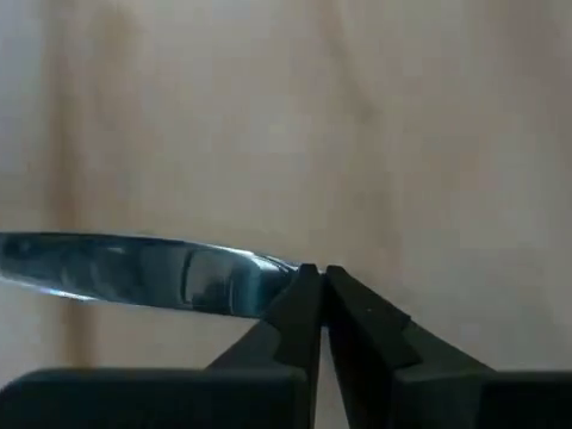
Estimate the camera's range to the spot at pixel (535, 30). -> The distance between the lens and the spot at pixel (535, 30) is 12.3 cm.
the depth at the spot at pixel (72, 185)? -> Looking through the camera, the spot at pixel (72, 185) is about 11.7 cm away.
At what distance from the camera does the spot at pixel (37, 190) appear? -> From the lens, the spot at pixel (37, 190) is about 11.7 cm away.
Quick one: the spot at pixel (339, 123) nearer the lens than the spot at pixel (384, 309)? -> no
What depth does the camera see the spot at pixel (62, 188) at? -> From the lens, the spot at pixel (62, 188) is about 11.7 cm away.
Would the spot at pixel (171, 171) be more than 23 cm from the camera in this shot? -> no
